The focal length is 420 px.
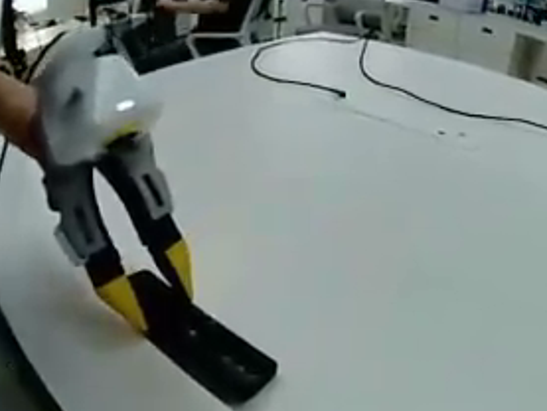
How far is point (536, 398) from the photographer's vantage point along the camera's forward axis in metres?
0.221

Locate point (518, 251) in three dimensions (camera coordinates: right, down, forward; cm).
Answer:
(23.7, 4.1, 35.4)

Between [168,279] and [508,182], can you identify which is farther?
[508,182]

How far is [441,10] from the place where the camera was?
249.5 centimetres

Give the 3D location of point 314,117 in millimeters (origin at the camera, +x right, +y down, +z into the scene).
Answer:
(61, -138, 644)

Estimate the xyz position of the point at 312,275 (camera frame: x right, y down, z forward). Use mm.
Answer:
(33, 58, 343)

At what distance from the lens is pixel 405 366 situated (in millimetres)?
260

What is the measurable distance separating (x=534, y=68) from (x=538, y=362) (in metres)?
3.351

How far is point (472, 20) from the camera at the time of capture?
92.78 inches

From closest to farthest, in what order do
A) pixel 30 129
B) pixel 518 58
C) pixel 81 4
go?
pixel 30 129 < pixel 518 58 < pixel 81 4

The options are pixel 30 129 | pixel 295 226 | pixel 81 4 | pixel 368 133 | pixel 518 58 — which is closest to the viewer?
pixel 30 129

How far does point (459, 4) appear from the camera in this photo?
2.594 m

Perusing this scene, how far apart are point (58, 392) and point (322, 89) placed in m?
0.662

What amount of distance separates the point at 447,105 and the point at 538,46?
110.40 inches

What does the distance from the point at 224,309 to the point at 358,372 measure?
116 millimetres

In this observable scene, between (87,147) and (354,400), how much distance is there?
22.9cm

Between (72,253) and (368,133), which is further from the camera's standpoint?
(368,133)

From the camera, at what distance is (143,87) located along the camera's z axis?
24.4cm

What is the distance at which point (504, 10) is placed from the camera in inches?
174.82

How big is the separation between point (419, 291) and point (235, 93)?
0.554 meters

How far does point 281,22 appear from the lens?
11.294 feet

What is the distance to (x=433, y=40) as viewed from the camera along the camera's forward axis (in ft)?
8.540

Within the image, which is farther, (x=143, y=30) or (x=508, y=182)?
(x=143, y=30)
